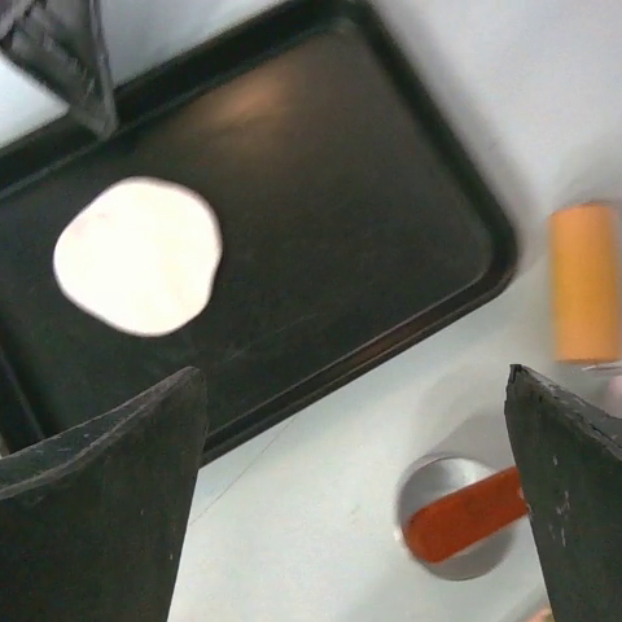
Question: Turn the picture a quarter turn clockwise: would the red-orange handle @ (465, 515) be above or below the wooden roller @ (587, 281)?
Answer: above

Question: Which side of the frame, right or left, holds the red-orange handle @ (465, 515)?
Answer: right

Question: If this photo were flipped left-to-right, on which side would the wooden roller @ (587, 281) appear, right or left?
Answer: left

